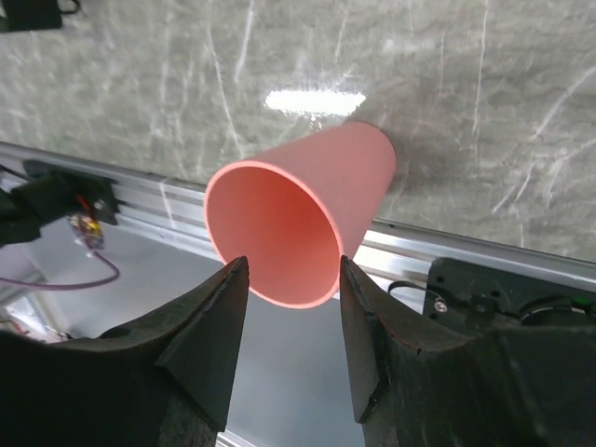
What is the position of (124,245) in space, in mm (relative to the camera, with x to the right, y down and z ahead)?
(-265, 35, 534)

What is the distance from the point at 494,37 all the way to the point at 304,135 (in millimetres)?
147

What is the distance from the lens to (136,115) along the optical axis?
390 millimetres

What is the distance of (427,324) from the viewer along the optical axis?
3.23 inches

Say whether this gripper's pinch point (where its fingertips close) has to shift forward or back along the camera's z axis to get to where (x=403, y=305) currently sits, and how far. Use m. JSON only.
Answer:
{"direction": "back", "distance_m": 0.055}

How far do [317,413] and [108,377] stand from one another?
1.629 feet

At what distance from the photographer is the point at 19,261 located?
2.461 feet

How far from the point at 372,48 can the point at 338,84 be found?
3.4 centimetres

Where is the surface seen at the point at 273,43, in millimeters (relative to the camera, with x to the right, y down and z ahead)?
(-24, -135, 276)

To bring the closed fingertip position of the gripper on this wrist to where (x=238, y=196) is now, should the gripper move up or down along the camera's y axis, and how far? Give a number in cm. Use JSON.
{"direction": "up", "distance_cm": 3.3}

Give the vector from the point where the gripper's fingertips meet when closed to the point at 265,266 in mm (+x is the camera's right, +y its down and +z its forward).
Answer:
(-19, 9, 77)

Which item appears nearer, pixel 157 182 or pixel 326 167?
pixel 326 167

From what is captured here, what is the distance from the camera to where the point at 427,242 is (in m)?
0.29

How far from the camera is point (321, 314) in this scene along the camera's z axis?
0.39 meters

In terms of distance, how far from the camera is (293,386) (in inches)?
19.03

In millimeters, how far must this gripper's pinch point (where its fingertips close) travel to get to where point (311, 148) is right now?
78

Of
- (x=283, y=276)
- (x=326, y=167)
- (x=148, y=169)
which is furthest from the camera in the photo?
(x=148, y=169)

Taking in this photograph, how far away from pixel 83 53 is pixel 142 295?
1.179 feet

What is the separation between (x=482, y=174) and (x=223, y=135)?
22.5cm

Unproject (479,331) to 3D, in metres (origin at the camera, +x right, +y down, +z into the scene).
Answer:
(0.140, 0.088, 0.291)

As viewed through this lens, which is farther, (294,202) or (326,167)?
(294,202)

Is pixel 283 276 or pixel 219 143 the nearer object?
pixel 283 276

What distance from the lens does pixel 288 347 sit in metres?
0.45

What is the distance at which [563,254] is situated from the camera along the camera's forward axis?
0.25 m

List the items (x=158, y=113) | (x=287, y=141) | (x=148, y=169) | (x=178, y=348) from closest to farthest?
(x=178, y=348), (x=287, y=141), (x=158, y=113), (x=148, y=169)

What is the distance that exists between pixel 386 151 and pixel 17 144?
59.3 centimetres

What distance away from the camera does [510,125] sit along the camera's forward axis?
225 mm
